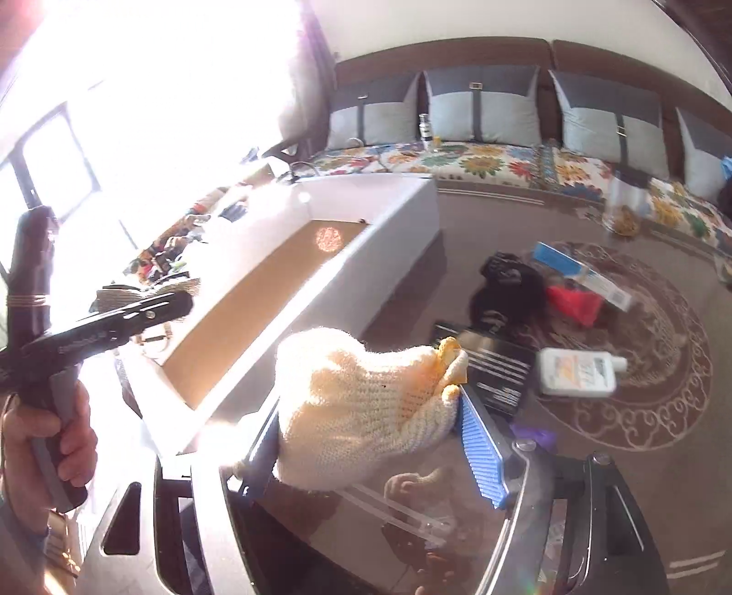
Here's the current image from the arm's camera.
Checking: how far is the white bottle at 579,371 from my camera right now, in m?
0.216 metres
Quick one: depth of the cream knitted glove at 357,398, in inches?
3.9 inches
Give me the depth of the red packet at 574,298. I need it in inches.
9.5 inches
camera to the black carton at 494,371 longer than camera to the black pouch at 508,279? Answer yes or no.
no
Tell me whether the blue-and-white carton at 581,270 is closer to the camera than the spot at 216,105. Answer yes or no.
yes
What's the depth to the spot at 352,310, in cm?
31.3 centimetres
